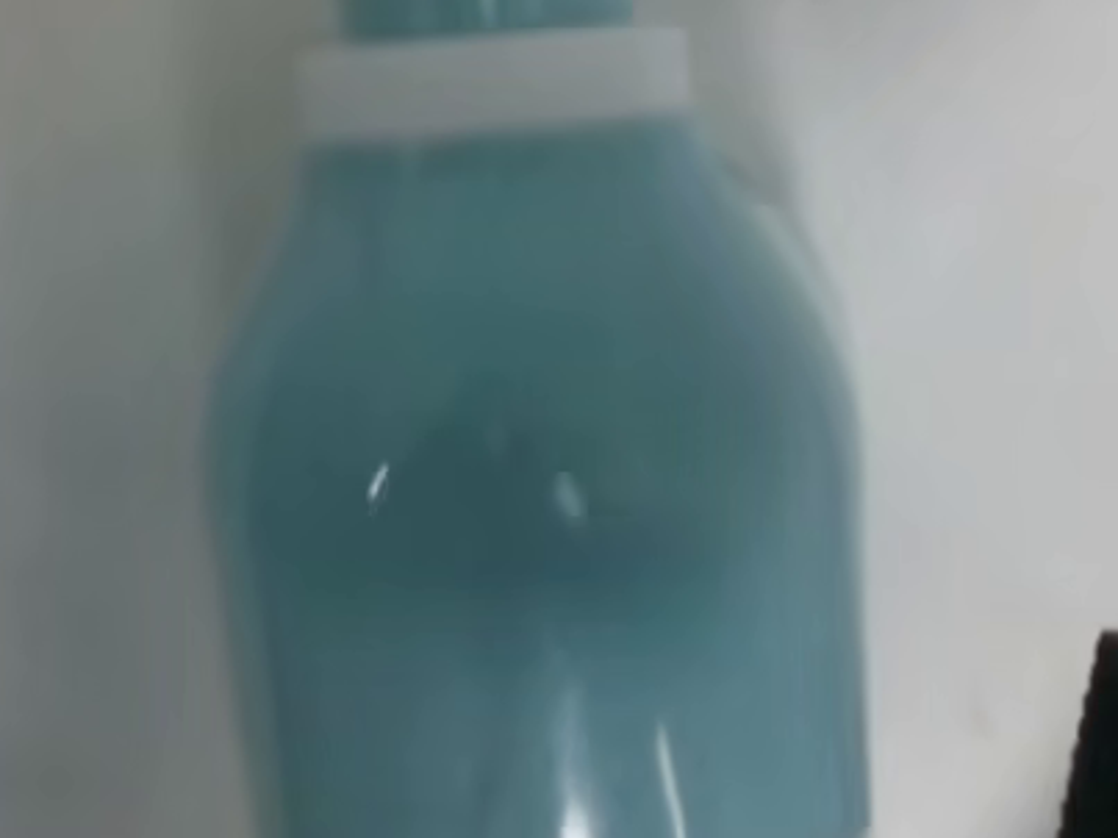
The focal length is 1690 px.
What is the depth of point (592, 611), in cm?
20.7
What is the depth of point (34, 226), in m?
0.214
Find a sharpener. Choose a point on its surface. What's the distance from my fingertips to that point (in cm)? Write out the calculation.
Where the fingertips would meet: pixel (495, 761), depth: about 12.0 cm
Sharpener: pixel (539, 503), depth: about 20.5 cm
Forward = object depth - fingertip depth = 20.5 - 12.0 = 8.5 cm
Right of the fingertips: about 0.7 cm
Down from the fingertips: about -1.0 cm
Distance = sqrt(forward^2 + right^2 + down^2) = sqrt(8.5^2 + 0.7^2 + (-1.0)^2) = 8.6 cm
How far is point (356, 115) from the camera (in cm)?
20.4
